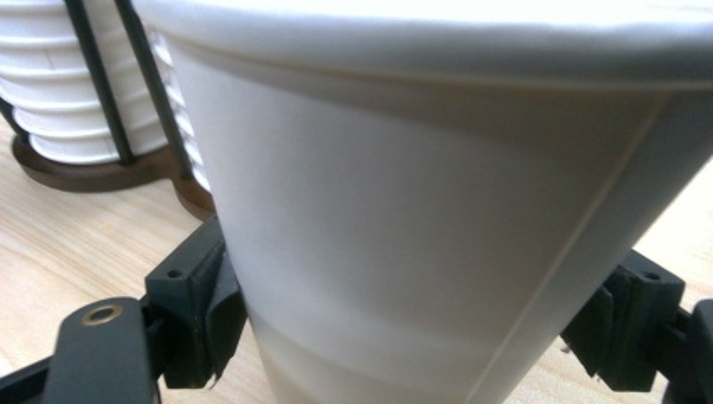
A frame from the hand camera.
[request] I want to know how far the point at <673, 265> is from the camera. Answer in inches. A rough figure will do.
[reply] 7 in
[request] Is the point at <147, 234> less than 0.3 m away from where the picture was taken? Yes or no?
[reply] yes
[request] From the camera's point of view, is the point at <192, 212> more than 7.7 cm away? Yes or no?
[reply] yes
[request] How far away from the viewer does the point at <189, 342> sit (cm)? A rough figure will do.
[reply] 7 cm
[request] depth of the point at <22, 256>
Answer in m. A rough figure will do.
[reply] 0.17 m
